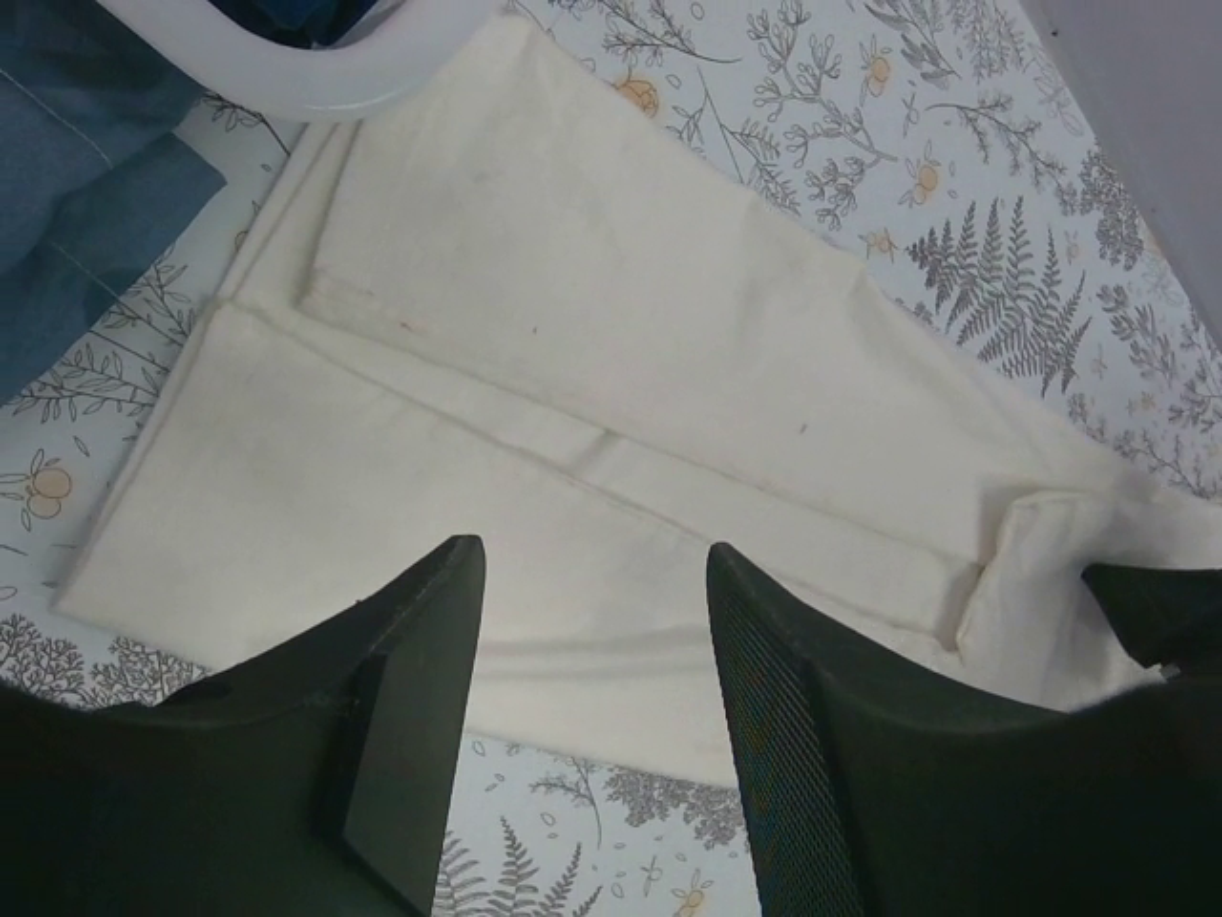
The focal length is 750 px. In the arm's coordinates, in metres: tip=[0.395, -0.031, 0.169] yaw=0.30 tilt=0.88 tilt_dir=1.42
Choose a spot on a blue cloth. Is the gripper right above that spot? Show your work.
Blue cloth: pixel (100, 190)
Spot straight below the gripper: (407, 471)
Offset right in the image ≈ -0.091 m
Offset up in the image ≈ 0.088 m
Image right, in the arm's axes = (cos(yaw), sin(yaw)) = (cos(0.30), sin(0.30)) = (0.955, 0.296)
Image up, in the arm's axes = (-sin(yaw), cos(yaw)) = (-0.296, 0.955)
Move = offset right · image right + offset up · image up = -0.091 · (0.955, 0.296) + 0.088 · (-0.296, 0.955) = (-0.113, 0.057) m
Target = tip + move = (0.395, -0.031) + (-0.113, 0.057) = (0.282, 0.026) m
Distance to move = √((-0.113)² + 0.057²) = 0.127 m
Lined up (within 0.02 m)? 0.127 ≥ 0.02, so no
